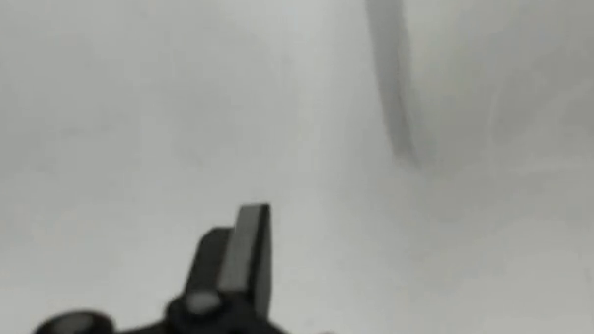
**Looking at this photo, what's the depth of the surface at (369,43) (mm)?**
About 390 millimetres.

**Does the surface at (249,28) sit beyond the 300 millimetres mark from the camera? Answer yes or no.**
Yes.

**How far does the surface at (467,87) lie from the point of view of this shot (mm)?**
About 384 millimetres.

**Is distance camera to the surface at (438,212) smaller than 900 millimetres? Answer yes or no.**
Yes.

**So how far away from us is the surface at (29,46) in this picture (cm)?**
About 45.3 centimetres.

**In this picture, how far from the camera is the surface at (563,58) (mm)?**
About 363 millimetres.

